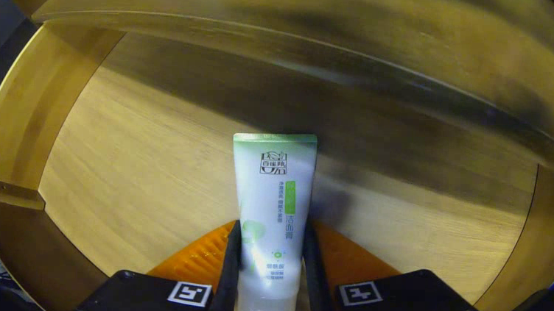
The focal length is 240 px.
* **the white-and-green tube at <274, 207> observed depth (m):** 0.114
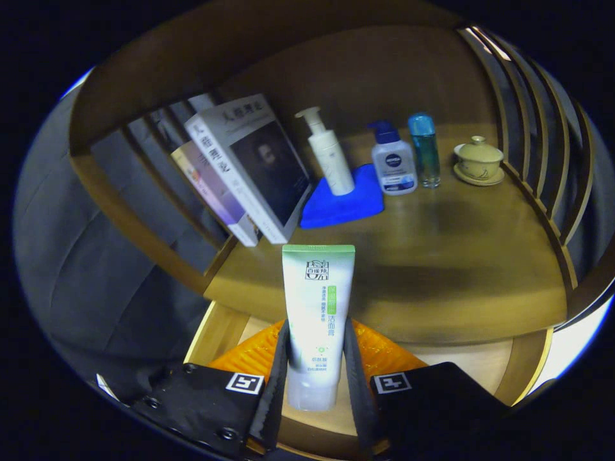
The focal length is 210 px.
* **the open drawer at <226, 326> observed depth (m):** 0.338
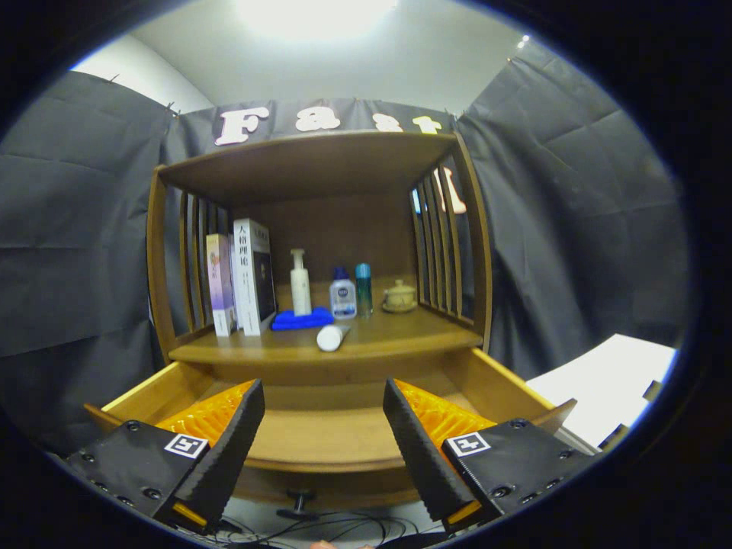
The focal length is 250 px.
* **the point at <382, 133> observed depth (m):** 0.361
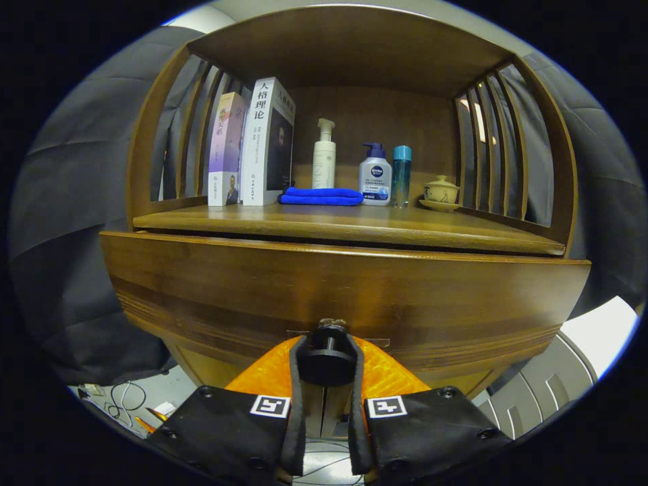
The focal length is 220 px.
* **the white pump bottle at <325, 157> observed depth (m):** 0.391
